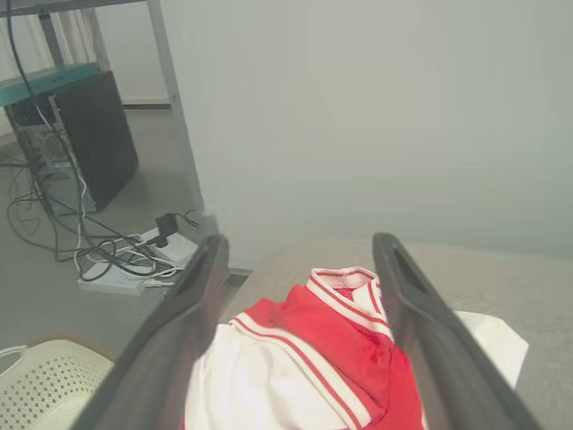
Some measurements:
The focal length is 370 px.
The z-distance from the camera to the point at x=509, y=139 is 0.574 m.
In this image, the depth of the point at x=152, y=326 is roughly 0.076 m.
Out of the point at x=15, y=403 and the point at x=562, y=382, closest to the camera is the point at x=562, y=382.
